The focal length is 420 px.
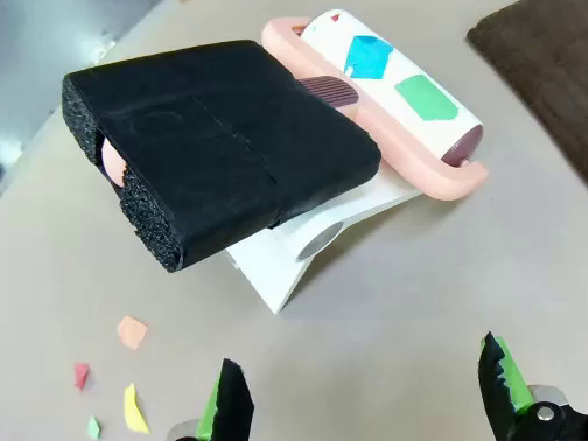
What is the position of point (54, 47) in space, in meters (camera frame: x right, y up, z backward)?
(-0.974, 0.705, -1.418)

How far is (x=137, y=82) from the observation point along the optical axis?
0.434 feet

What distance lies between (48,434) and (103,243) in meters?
0.172

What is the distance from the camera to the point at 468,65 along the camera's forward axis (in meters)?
0.244

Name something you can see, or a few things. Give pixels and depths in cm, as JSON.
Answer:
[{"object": "lint roller", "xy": [401, 96], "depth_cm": 18.6}]

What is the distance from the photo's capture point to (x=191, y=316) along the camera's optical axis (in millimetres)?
260

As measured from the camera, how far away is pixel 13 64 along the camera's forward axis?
4.843 ft

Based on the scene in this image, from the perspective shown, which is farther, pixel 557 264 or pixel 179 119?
pixel 557 264

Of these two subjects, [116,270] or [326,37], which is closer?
[326,37]

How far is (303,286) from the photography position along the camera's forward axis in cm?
24.5

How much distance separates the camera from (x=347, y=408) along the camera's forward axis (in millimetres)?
226

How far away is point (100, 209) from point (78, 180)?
0.123 feet

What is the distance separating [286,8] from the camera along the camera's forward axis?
28.6 centimetres

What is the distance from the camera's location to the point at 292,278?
21.3cm

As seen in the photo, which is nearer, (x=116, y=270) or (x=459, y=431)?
(x=459, y=431)

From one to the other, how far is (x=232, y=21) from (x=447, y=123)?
0.645ft

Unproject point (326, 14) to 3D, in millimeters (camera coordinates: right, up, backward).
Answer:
(15, 110, -207)

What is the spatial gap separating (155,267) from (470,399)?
21.5 centimetres
